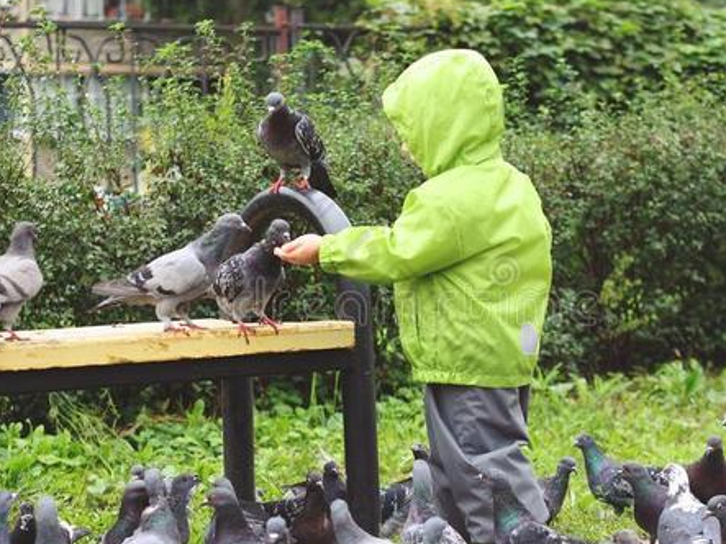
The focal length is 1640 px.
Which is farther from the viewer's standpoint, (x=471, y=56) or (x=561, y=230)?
(x=561, y=230)

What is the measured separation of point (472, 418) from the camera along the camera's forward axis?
19.9 ft

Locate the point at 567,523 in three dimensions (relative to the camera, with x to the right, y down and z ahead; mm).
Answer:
(922, 1132, 7326)

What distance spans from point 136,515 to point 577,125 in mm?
6367

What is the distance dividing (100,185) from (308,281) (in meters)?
1.33

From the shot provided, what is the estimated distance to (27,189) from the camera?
8926 millimetres

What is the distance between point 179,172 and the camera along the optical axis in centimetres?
956

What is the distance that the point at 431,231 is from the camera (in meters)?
5.91

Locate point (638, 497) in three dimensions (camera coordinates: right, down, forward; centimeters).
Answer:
(112, 92, 661)

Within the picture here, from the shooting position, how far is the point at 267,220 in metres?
6.65

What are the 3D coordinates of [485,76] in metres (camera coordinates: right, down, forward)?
(0.47, -0.74, 6.20)

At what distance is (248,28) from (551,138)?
230cm

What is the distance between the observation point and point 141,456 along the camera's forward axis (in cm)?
862

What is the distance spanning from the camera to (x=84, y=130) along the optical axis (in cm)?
934

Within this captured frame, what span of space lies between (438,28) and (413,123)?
619cm

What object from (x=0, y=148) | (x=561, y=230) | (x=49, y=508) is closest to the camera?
(x=49, y=508)

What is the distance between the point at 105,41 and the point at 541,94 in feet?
11.5

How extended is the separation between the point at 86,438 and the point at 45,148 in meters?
1.67

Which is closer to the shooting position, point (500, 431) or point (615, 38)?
point (500, 431)

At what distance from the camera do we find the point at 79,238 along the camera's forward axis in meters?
9.01

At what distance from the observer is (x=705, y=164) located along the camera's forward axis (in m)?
11.4

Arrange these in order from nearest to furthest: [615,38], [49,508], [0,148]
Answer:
[49,508] < [0,148] < [615,38]

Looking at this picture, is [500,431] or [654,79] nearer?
[500,431]
